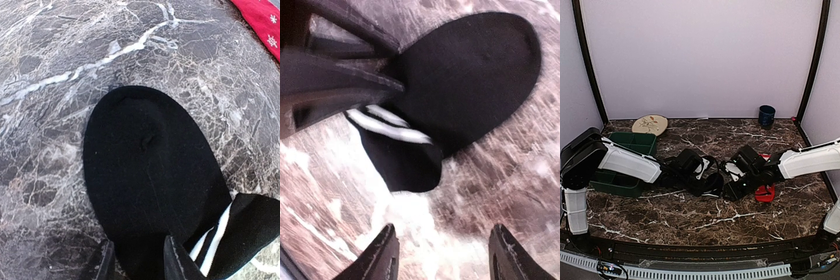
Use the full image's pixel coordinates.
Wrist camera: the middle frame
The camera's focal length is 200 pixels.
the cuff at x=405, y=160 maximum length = 6cm.
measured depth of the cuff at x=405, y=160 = 12cm.
